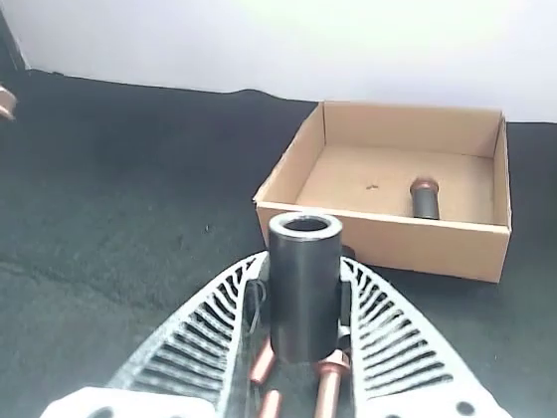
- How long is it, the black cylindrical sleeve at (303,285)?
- Roughly 1.5 inches.
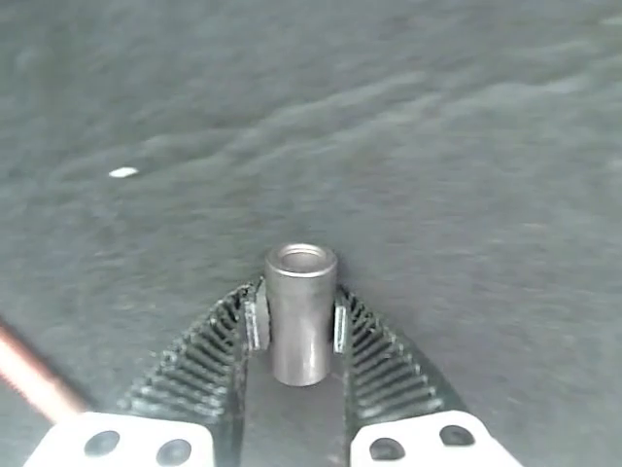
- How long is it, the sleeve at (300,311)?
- Roughly 1.6 inches.
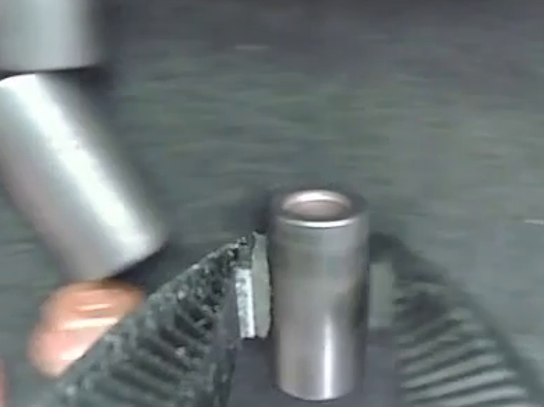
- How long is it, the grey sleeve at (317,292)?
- Roughly 1.5 inches.
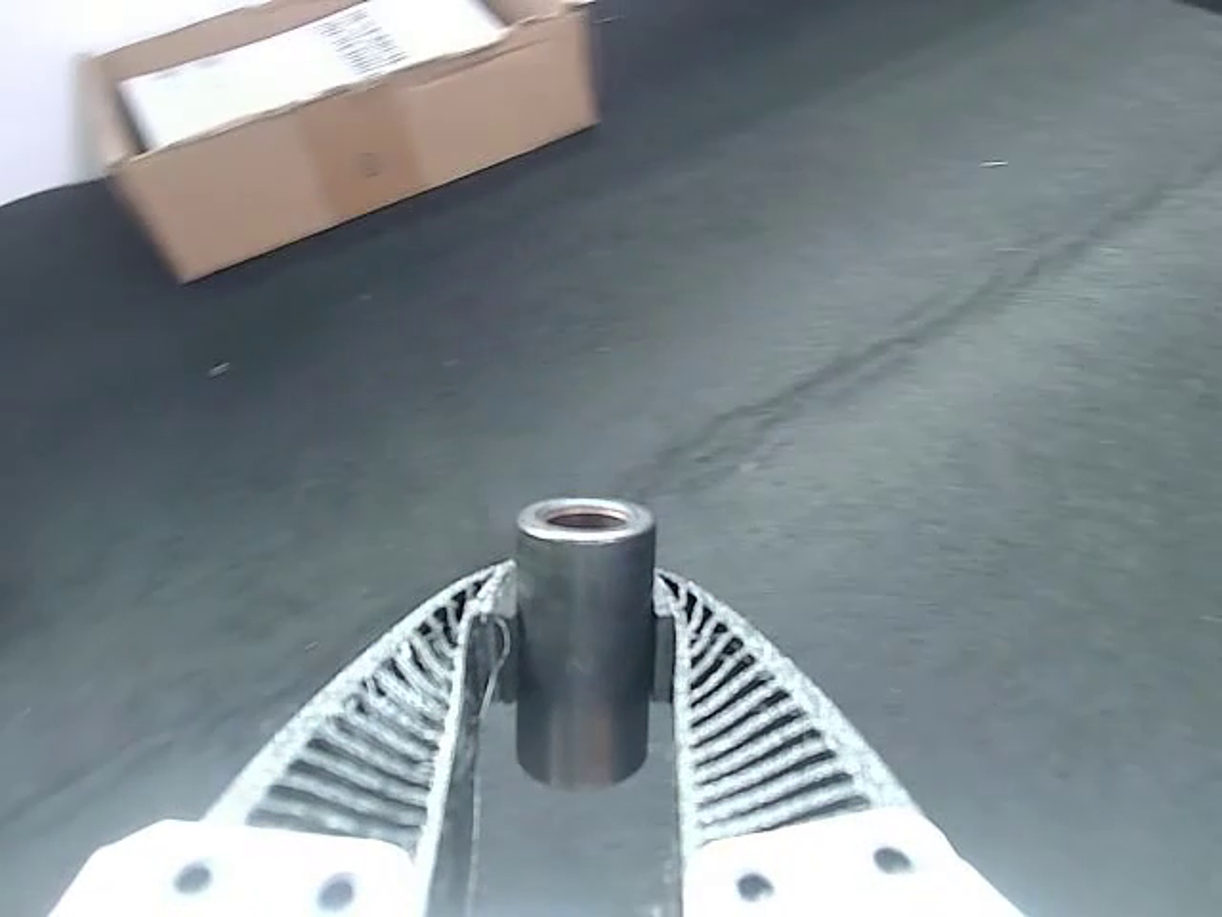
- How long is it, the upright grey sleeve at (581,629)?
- Roughly 1.6 inches.
